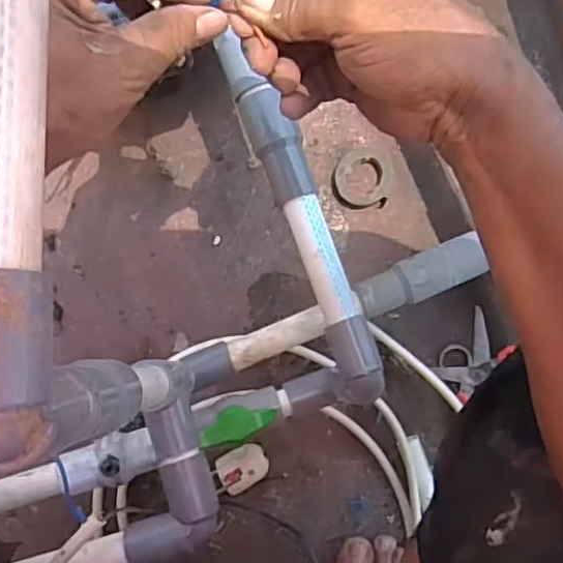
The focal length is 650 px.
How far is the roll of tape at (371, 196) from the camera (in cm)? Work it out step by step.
Edge pixels: (361, 148), (361, 209)
Real size ≈ 6.0 cm
Size in pixels = 209 − 148 = 61 px
Distance from the camera = focal length × real size / size in pixels = 650 × 6.0 / 61 = 63.9 cm
